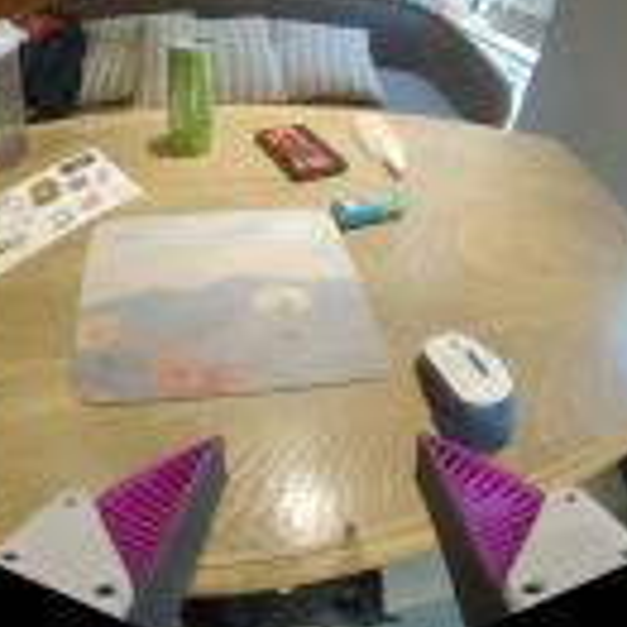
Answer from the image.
What's the camera depth reading for the surface at (533, 533)? No need to be exact. Tell me briefly. Roughly 8 cm.
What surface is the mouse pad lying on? It is lying on a wooden table.
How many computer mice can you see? I can see one computer mouse.
what is distance between the green can near (189, 98) and the spot near (50, 208)
No need to be exact. Tell me briefly. 22 cm
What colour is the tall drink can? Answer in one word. Green
Which is further off, the grey mouse mat near (222, 299) or the green can near (189, 98)? Answer in a sentence. I think the green can.
For this image, determine the depth of the round wooden table near (495, 251). No need to be exact. Tell me briefly. Around 47 cm.
